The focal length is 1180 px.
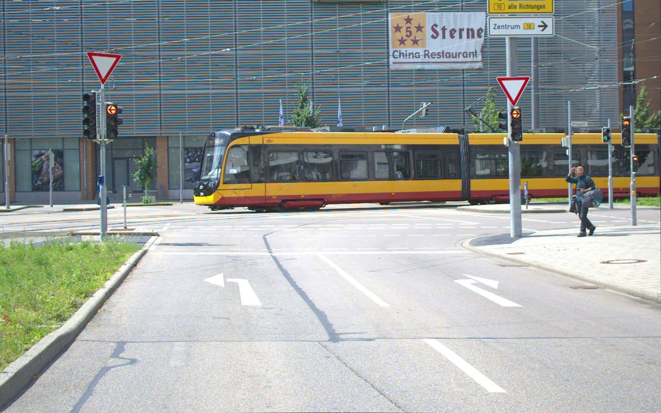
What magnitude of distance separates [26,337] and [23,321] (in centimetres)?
170

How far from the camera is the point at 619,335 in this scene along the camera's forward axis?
39.4 feet

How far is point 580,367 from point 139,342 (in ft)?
13.6

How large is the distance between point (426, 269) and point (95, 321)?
336 inches

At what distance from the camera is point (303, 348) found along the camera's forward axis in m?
11.0

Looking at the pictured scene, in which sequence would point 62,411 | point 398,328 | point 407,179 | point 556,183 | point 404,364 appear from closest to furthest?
point 62,411, point 404,364, point 398,328, point 407,179, point 556,183

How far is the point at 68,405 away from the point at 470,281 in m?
10.7

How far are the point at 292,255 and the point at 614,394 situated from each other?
15.4 metres

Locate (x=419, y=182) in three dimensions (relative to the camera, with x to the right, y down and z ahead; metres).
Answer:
(4.05, -0.88, 52.38)

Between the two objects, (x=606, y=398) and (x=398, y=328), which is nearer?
(x=606, y=398)

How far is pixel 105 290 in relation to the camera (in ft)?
49.7

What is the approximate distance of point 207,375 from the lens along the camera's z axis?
9372mm

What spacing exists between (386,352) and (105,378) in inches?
106

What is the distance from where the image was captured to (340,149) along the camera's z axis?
4994 cm

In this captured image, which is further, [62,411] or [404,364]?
[404,364]

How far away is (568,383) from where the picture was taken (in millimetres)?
9044

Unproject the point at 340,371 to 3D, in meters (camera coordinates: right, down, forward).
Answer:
(0.10, 1.37, 9.56)

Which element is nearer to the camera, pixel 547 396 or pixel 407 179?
pixel 547 396

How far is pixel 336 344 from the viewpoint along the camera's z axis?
439 inches

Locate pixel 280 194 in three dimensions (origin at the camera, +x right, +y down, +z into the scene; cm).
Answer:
(-195, -33, 4845)

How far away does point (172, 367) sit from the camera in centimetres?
976

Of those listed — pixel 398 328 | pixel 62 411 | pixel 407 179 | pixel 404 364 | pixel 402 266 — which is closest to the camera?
pixel 62 411

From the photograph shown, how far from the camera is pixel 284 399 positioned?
327 inches
